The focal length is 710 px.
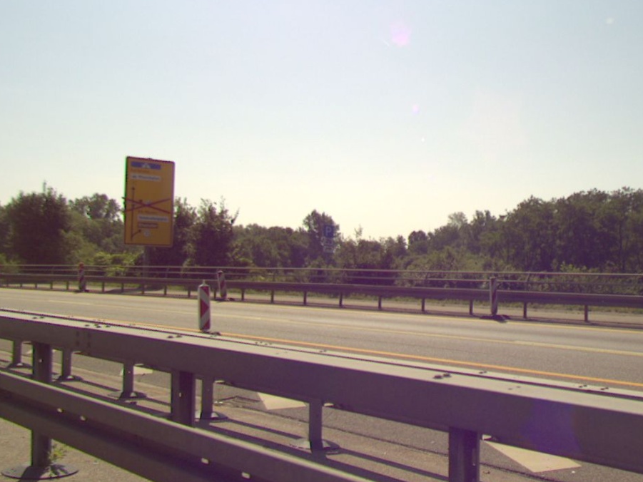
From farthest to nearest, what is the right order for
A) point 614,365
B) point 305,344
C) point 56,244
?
point 56,244
point 305,344
point 614,365

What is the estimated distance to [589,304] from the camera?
59.3 ft

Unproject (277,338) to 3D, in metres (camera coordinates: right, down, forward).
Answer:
(-0.92, 2.14, 16.45)

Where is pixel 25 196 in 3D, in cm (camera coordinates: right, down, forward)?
(-2126, -316, 5651)

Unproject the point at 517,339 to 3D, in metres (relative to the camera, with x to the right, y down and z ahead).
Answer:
(4.31, 2.12, 15.25)

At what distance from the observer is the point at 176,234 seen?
48409 millimetres

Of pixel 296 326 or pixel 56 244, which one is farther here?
pixel 56 244

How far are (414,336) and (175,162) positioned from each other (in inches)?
1246

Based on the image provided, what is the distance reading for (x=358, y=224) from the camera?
33.8 meters

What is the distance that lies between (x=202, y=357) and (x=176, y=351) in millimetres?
1051

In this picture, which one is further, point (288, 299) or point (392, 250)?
point (392, 250)

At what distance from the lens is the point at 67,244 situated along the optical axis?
55930 millimetres

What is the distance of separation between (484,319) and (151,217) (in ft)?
96.4

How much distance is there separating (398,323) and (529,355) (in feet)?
21.7

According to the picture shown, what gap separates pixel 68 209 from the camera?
5746cm

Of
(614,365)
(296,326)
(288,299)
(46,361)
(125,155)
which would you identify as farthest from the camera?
(125,155)

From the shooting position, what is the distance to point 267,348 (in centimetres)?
1494

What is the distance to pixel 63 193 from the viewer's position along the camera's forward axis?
57.7 m

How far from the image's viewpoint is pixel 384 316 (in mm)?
21309

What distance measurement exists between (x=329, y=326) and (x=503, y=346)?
19.1 ft

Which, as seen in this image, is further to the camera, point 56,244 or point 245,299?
point 56,244

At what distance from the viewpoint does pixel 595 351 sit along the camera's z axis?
12995 mm

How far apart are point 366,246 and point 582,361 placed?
2175 cm
